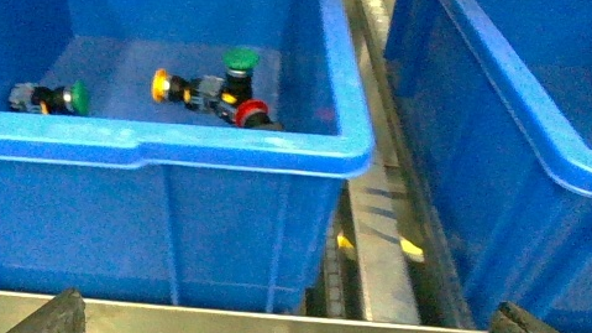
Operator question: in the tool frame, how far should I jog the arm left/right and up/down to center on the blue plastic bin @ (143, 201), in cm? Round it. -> left: 7 cm, then down: 8 cm
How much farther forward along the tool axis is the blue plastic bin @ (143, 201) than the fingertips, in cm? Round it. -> approx. 18 cm
